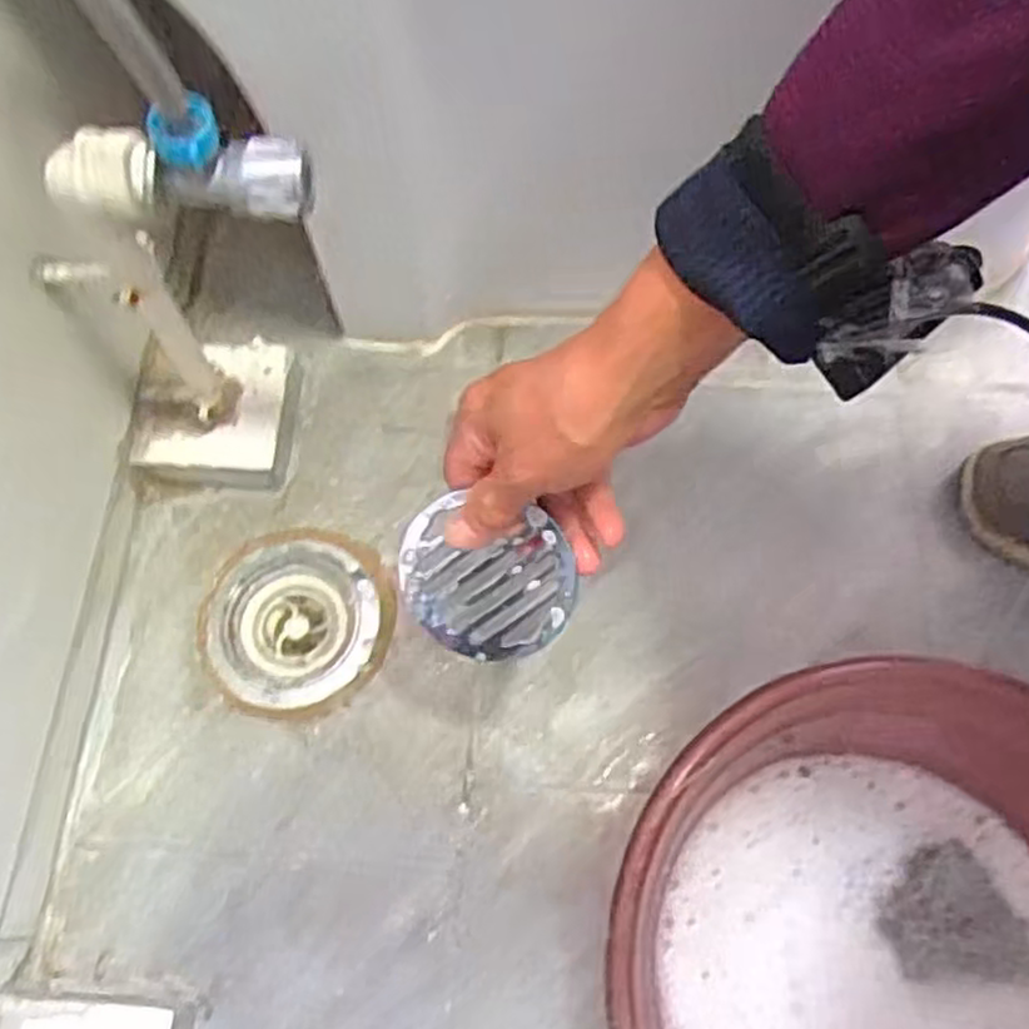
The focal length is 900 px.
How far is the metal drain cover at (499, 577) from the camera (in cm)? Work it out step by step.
Edges: (397, 575), (578, 575)
True size ≈ 9.4 cm
Apparent size = 578 - 397 = 181 px
Distance from the camera = focal length * true size / apparent size = 900 * 9.4 / 181 = 46.7 cm
